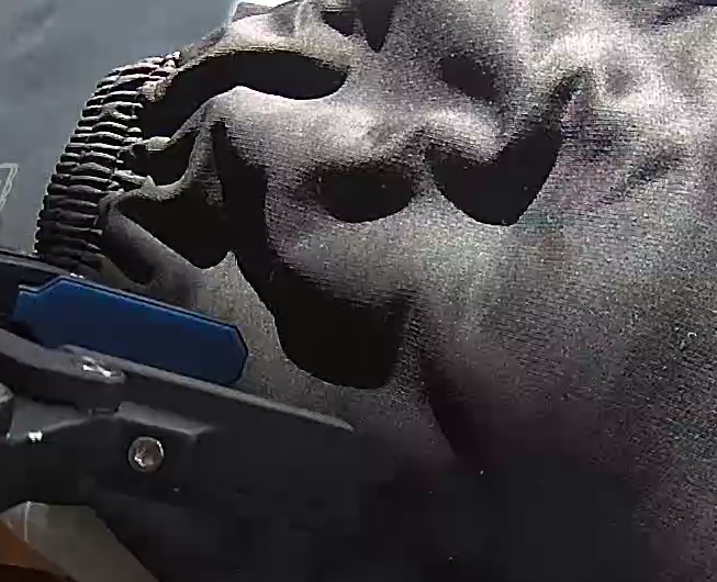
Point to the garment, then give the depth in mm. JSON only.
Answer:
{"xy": [701, 281], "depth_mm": 185}

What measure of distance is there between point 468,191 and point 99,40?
0.309m

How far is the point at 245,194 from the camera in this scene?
0.264 m

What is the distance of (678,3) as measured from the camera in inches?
8.72

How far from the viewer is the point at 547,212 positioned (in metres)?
0.208

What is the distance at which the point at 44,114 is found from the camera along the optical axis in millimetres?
441

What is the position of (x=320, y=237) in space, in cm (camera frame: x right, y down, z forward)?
(-1.2, -1.6, 24.4)

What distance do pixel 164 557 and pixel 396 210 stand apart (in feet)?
0.447

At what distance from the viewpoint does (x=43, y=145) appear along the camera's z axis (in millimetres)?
427

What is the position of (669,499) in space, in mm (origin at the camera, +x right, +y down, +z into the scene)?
(71, 47, 174)

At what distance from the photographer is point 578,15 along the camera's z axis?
0.235 m

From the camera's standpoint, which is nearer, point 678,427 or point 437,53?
point 678,427

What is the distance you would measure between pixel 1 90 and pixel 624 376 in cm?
45.5

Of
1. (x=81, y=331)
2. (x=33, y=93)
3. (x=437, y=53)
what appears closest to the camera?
(x=81, y=331)

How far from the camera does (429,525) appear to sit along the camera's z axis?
0.679 ft

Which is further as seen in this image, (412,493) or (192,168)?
(192,168)

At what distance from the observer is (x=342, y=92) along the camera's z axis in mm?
267

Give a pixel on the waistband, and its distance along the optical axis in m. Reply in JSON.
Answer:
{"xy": [91, 192], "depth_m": 0.295}

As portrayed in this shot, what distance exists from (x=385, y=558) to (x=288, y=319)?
0.079 metres
